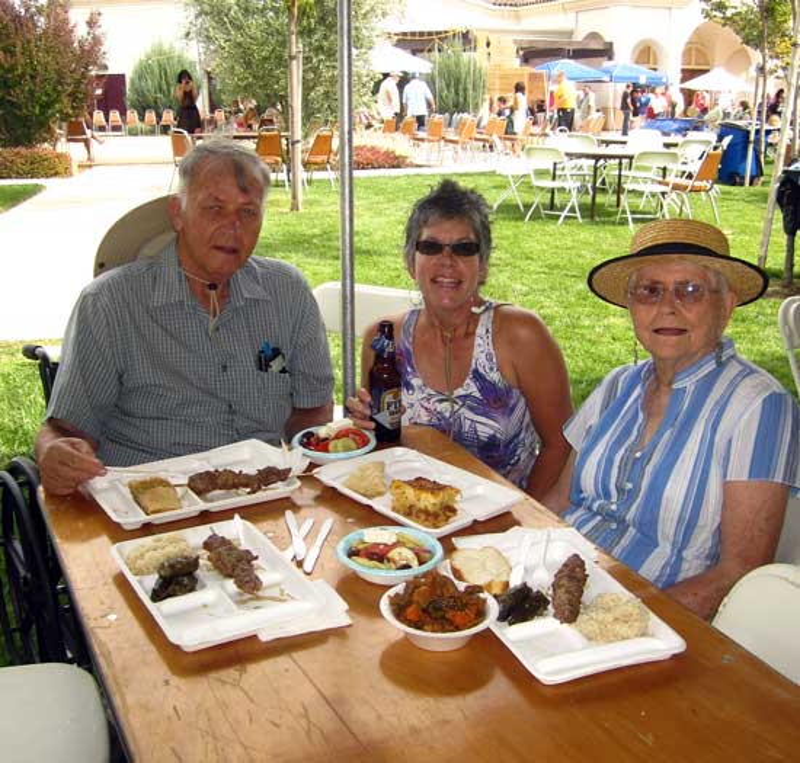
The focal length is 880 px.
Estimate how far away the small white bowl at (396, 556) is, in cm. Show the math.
Opposite edges: (336, 556), (443, 556)
Physical size ≈ 21.2 cm
Size in the image = 443 − 336 = 107 px
Depth = focal length × physical size ÷ size in the image = 880 × 21.2 ÷ 107 = 174.4 cm
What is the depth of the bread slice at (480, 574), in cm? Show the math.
Opposite edges: (450, 554), (510, 579)
Physical size ≈ 12.5 cm
Size in the image = √((510 − 450)² + (579 − 554)²) = 65 px
Depth = focal length × physical size ÷ size in the image = 880 × 12.5 ÷ 65 = 169.2 cm
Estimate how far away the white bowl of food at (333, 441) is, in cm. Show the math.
Opposite edges: (300, 451), (370, 432)
Physical size ≈ 20.8 cm
Size in the image = √((370 − 300)² + (451 − 432)²) = 73 px
Depth = focal length × physical size ÷ size in the image = 880 × 20.8 ÷ 73 = 250.7 cm
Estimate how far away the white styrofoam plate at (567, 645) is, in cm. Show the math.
Opposite edges: (536, 532), (672, 657)
Physical size ≈ 31.1 cm
Size in the image = √((672 − 536)² + (657 − 532)²) = 185 px
Depth = focal length × physical size ÷ size in the image = 880 × 31.1 ÷ 185 = 147.9 cm
